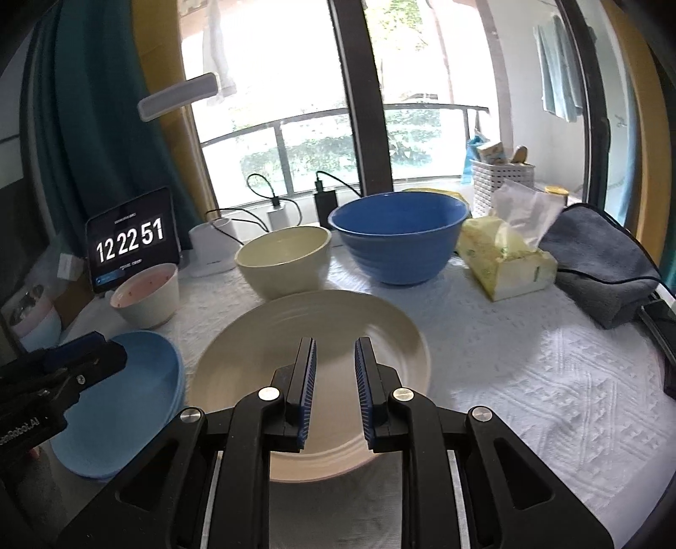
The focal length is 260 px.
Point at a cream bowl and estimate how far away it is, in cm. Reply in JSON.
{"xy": [287, 273], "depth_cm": 26.5}
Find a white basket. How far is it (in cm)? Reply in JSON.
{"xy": [489, 178], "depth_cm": 35.5}
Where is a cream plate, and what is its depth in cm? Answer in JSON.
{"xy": [240, 361], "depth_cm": 23.1}
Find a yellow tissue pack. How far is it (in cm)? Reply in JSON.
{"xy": [508, 269], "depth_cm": 22.2}
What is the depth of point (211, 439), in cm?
6.0
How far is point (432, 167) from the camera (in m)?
2.00
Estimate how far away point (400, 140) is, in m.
1.84
